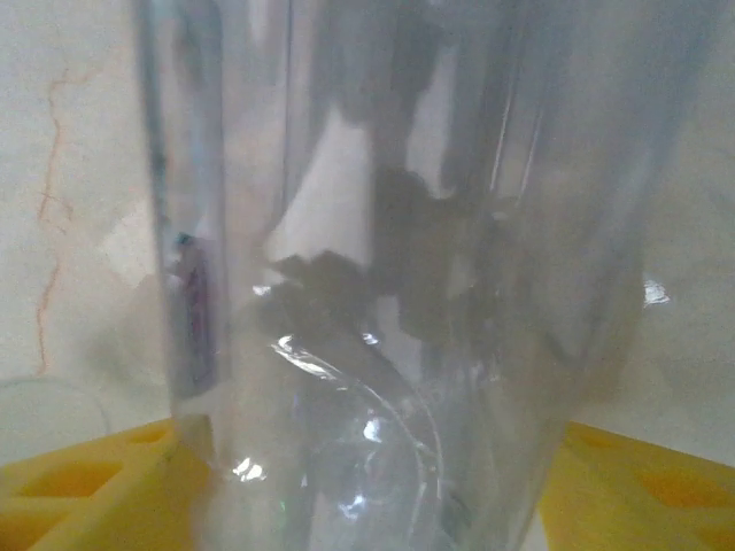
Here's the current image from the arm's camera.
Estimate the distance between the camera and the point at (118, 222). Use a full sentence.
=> The distance from the camera to the point at (118, 222) is 10.0 cm.
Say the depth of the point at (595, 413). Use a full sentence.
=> Measured from the camera, the point at (595, 413) is 9.7 cm away.
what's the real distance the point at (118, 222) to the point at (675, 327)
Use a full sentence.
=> The distance of the point at (118, 222) from the point at (675, 327) is about 11.8 cm.
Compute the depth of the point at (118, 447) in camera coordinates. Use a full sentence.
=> Seen from the camera, the point at (118, 447) lies at a depth of 7.4 cm.
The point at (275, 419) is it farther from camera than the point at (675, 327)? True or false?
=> True
